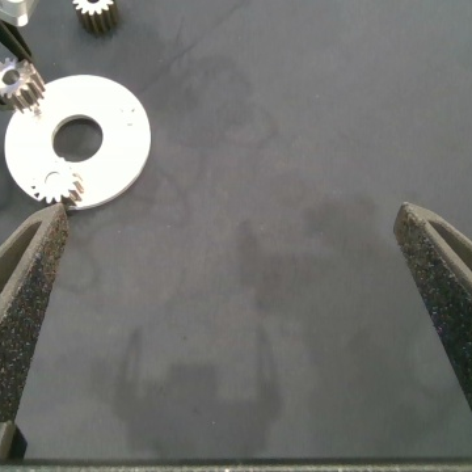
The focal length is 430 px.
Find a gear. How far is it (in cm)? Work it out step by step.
Position in the image: (16, 79)
Endpoints: (8, 98), (35, 70)
Size in the image = √((35 − 8)² + (98 − 70)²) = 39 px
Physical size ≈ 3.3 cm
Depth = focal length × physical size ÷ size in the image = 430 × 3.3 ÷ 39 = 36.4 cm
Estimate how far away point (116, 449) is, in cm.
33.7
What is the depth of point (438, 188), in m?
0.389
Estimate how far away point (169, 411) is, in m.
0.344
